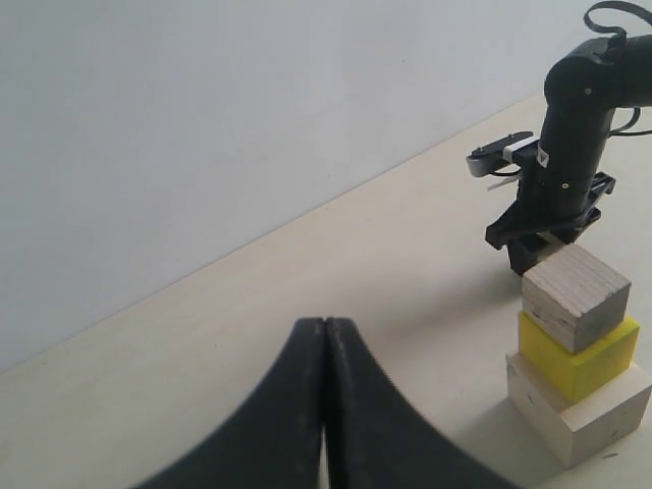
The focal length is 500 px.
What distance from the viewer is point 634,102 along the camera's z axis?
0.387 metres

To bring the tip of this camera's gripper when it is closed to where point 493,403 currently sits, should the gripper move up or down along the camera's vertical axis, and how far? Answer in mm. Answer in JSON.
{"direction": "down", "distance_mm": 148}

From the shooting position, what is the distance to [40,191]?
59.4 centimetres

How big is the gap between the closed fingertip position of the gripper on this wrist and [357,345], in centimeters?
2.1

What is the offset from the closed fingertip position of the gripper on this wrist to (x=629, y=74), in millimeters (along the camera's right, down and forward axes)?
(225, -141, 257)

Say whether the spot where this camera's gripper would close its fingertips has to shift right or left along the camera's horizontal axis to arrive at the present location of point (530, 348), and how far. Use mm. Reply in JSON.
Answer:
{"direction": "right", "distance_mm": 171}

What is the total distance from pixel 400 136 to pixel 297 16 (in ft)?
0.831

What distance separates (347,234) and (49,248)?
1.279ft

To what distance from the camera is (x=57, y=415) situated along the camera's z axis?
24.96 inches

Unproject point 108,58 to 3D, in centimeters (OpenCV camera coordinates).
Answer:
(-23.2, -17.6, 54.4)

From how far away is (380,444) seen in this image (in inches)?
2.69

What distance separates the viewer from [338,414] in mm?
84

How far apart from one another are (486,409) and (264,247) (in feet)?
1.265

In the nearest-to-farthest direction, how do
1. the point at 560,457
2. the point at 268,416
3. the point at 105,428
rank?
the point at 268,416
the point at 560,457
the point at 105,428

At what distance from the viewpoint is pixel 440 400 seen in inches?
20.27

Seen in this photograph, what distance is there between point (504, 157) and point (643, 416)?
0.270 m

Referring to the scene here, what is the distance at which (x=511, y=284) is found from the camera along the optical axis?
589 millimetres

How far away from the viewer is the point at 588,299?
13.54 inches

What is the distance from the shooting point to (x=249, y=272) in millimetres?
723

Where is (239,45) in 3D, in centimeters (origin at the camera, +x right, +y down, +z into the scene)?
(-9.9, -20.8, 59.5)

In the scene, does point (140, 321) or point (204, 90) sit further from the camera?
point (140, 321)

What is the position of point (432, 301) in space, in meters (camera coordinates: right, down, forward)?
(0.130, 0.095, 0.603)

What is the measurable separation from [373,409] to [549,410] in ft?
1.321

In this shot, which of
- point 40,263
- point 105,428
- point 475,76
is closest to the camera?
point 105,428

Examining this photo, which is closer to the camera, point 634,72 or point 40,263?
point 634,72

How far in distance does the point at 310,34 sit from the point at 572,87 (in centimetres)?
33.2

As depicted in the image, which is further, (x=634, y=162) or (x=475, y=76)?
(x=475, y=76)
